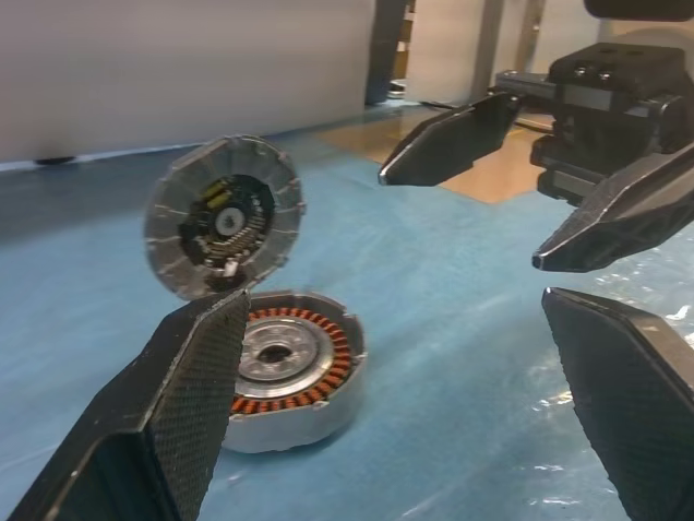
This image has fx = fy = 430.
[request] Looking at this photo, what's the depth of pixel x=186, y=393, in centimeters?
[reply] 7.0
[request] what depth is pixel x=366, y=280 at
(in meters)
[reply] 0.326
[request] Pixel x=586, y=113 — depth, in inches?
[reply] 6.5
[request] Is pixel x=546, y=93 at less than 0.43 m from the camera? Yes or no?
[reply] yes
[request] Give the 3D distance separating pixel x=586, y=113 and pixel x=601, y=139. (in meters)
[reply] 0.012
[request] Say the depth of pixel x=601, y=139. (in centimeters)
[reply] 16.5
